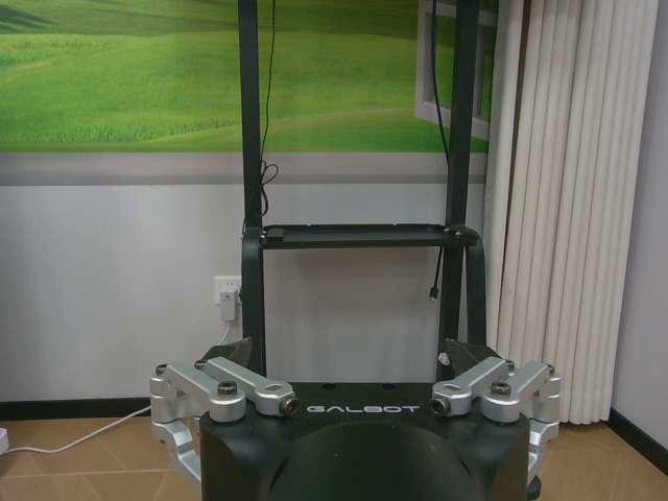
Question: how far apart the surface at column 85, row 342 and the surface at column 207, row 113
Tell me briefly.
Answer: Around 74.6 centimeters, point to point.

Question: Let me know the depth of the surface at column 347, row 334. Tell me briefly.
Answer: About 122.4 centimeters.

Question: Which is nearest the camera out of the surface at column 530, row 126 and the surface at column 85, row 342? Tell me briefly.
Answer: The surface at column 530, row 126 is nearer.

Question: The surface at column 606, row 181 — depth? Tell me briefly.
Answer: 103.1 centimeters from the camera.

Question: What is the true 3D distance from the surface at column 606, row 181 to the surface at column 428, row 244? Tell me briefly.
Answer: Somewhere around 53.4 centimeters.

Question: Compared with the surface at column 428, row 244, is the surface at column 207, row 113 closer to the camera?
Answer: No.

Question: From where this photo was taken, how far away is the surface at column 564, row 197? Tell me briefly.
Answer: Around 103.5 centimeters.

